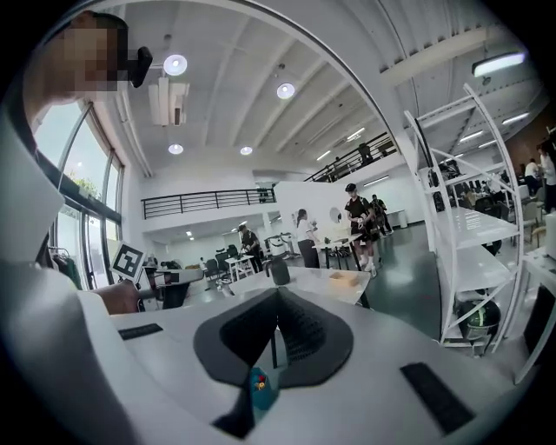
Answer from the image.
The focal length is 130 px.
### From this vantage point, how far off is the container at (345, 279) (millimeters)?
683 mm

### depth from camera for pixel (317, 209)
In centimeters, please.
482.7 cm

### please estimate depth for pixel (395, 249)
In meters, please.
2.547 m

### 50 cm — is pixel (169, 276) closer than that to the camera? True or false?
true

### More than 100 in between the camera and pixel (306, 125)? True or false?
true

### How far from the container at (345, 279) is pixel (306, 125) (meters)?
7.364 m

